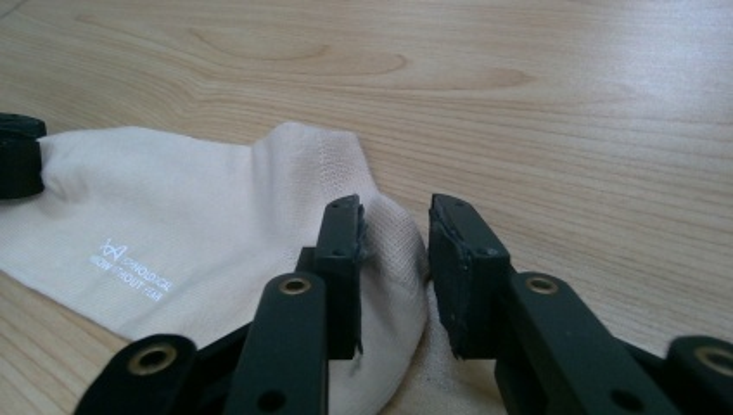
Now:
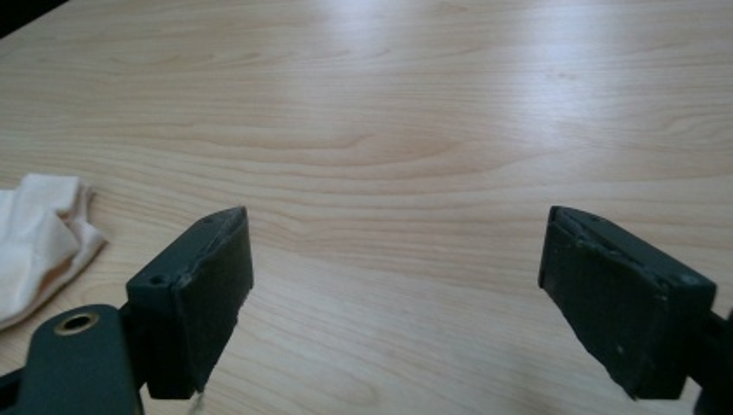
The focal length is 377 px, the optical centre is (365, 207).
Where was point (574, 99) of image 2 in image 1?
out of view
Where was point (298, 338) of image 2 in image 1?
out of view
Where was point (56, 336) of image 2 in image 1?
on the gripper
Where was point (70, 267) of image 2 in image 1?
out of view
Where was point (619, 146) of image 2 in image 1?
out of view
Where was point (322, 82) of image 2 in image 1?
out of view
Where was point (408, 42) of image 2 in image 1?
out of view
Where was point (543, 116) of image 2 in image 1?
out of view
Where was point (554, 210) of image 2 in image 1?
on the gripper
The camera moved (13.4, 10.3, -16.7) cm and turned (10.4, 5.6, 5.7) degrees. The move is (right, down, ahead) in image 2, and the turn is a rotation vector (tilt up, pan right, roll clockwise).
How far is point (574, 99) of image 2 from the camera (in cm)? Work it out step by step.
Same point in image 1: out of view, so can't triangulate
Estimated depth ≈ 20.3 cm
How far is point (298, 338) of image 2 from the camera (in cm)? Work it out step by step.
Same point in image 1: out of view, so can't triangulate
Estimated depth ≈ 14.6 cm
